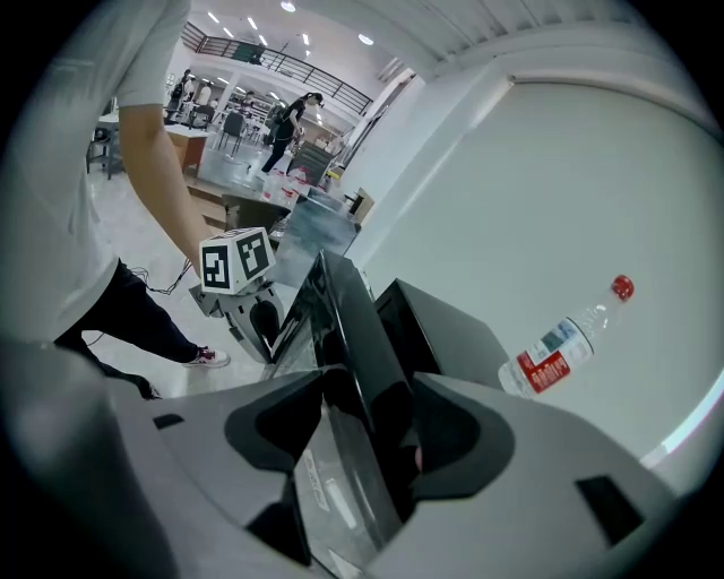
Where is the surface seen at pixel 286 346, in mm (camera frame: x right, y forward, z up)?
(-88, 175, -62)

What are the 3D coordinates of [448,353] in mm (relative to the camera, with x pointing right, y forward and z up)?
(84, 158, -64)

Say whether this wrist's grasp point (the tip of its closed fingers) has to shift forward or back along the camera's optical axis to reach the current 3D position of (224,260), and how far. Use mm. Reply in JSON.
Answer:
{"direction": "forward", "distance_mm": 56}

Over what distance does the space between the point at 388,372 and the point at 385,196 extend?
50.75 inches

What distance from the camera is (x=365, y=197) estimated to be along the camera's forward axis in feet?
4.479

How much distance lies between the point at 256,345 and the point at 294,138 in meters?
3.286

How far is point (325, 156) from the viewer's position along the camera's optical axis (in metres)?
2.050

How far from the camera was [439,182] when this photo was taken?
1013mm

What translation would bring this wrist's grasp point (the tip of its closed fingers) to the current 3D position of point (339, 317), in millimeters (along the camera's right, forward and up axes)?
(-11, 10, 35)

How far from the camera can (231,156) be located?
2.198 metres

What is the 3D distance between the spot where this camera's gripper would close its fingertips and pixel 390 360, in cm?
2.6

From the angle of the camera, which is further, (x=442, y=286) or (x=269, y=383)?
(x=442, y=286)

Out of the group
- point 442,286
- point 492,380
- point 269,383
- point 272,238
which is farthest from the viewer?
point 272,238

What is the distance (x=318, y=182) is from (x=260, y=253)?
260.9 centimetres

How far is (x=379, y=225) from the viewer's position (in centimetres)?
130.2

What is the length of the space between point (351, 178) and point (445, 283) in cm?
222.0

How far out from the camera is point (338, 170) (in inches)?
123.22

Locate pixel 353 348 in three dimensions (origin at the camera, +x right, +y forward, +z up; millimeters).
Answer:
(-8, 109, -38)

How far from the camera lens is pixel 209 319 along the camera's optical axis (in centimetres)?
89.3

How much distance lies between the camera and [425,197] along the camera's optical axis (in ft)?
3.607

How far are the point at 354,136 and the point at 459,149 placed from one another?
17.720ft

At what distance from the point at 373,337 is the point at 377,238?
1346 millimetres

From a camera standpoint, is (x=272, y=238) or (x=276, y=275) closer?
(x=276, y=275)

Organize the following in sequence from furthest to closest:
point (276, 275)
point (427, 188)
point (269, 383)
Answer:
point (276, 275)
point (427, 188)
point (269, 383)

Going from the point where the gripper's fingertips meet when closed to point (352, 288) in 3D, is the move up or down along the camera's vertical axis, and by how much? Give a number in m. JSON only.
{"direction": "up", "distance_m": 0.054}

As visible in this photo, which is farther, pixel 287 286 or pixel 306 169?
pixel 306 169

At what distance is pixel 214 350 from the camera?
2.628 feet
